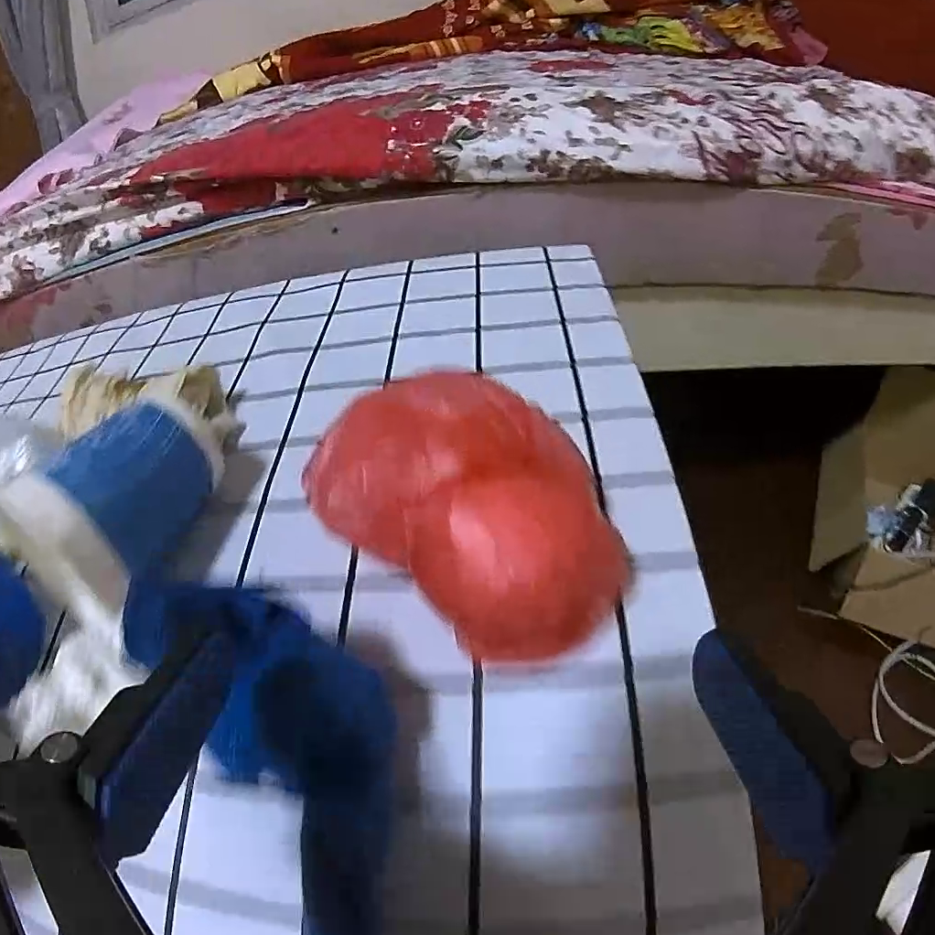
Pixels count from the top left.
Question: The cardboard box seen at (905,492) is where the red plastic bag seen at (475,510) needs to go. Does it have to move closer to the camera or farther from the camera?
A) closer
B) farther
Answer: B) farther

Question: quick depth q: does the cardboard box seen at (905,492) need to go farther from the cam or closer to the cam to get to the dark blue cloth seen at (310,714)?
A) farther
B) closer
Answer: B) closer

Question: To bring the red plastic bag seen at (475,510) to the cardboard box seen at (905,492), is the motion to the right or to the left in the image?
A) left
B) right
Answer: B) right

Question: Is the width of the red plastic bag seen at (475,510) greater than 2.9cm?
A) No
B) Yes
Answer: B) Yes

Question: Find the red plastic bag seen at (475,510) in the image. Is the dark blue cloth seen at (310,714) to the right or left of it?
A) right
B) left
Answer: B) left

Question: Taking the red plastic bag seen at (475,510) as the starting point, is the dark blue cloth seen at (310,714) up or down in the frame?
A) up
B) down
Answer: B) down

